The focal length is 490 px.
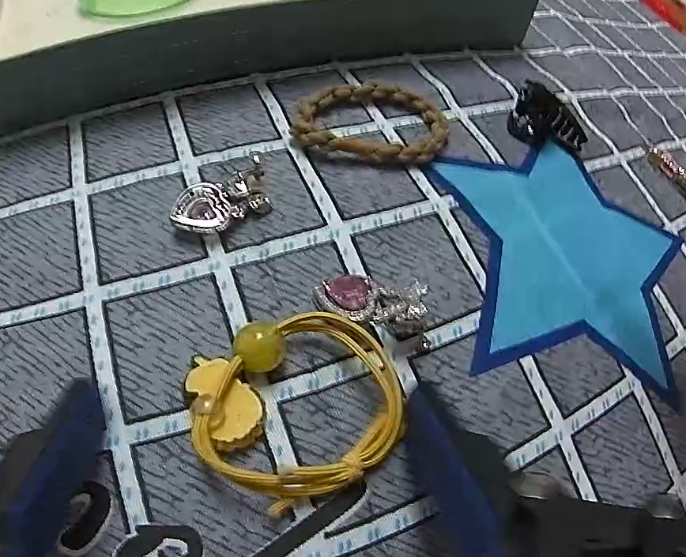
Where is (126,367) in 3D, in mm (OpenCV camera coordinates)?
(-56, 24, 117)

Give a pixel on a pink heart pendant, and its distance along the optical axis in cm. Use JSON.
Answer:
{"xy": [363, 299], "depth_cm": 13.2}

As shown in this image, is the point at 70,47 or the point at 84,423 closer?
the point at 84,423

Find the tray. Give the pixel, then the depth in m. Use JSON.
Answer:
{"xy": [248, 42], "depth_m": 0.174}

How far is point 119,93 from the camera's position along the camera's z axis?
0.543 ft

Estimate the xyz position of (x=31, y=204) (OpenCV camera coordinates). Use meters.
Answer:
(-0.104, -0.025, 0.138)

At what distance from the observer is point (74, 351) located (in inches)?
4.59

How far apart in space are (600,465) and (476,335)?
0.190ft

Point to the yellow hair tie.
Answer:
[303, 413]

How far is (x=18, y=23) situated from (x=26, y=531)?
0.848 feet

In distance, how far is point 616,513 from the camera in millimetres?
70

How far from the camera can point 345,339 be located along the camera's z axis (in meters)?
0.130

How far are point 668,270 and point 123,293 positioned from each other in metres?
0.206

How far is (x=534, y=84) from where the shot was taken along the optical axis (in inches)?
7.41

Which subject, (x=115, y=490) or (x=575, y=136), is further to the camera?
(x=575, y=136)

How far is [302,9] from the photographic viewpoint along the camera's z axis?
17.2 cm

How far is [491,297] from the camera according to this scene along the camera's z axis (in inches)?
5.90

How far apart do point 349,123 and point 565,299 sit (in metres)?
0.102

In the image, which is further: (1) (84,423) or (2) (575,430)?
(2) (575,430)

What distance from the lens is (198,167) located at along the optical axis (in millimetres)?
158
